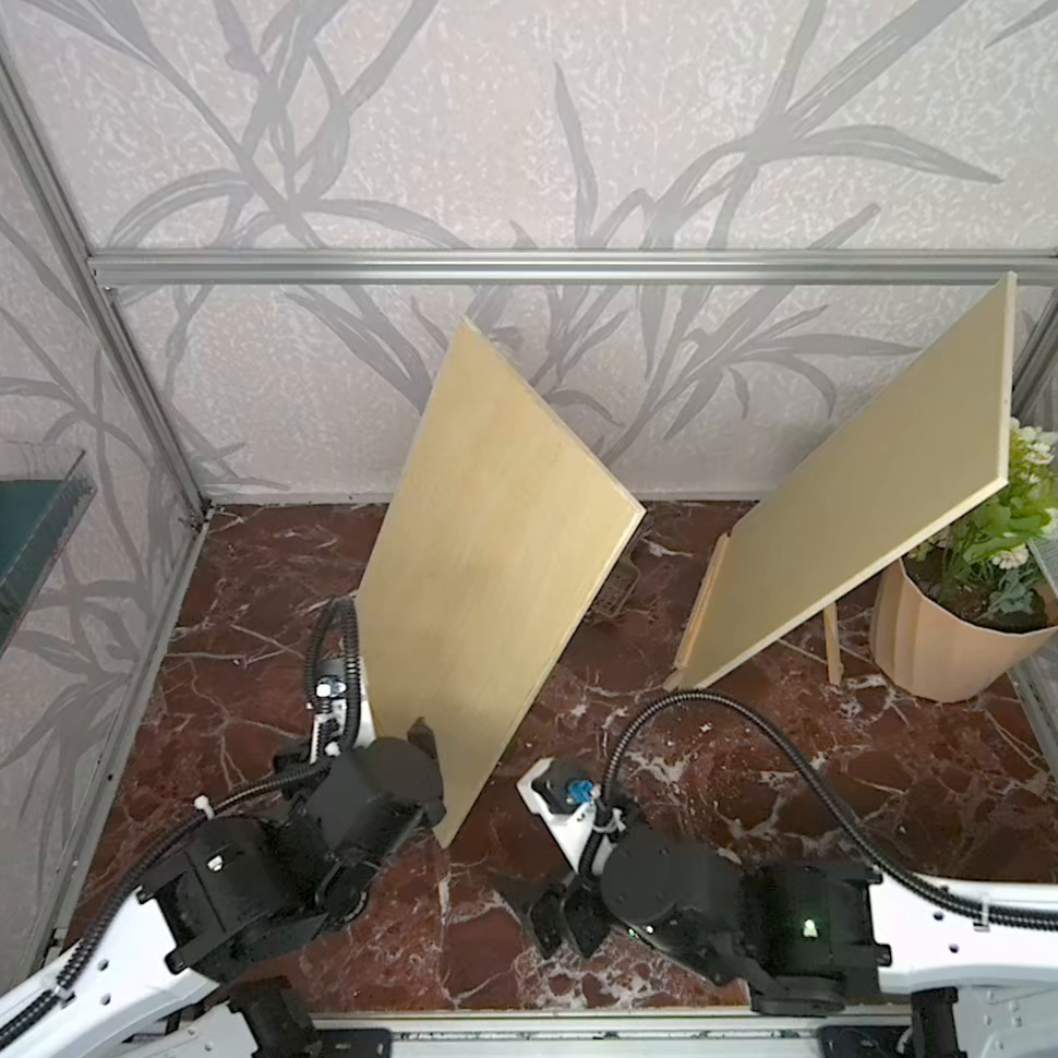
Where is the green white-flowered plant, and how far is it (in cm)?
(988, 564), 94.2 cm
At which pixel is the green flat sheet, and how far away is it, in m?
(2, 533), 0.776 m
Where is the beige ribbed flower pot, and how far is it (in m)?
(926, 647), 0.924 m
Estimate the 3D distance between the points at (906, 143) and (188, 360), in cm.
91.5
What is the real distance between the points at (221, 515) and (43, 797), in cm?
46.5
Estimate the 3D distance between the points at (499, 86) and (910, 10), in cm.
40.9
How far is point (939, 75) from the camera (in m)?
0.826
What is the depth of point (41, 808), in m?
0.911
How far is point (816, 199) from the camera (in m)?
0.926
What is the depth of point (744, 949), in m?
0.495
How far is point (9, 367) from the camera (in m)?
0.857
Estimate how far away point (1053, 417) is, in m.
1.063
